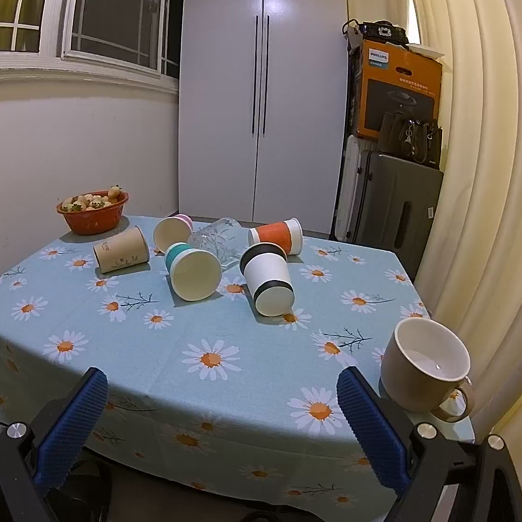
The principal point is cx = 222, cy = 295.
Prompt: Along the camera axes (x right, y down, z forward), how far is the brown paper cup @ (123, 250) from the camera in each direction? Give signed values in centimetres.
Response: -16.3, -7.1, 46.4

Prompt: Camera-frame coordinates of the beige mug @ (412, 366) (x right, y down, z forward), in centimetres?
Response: 17.8, 6.9, 21.7

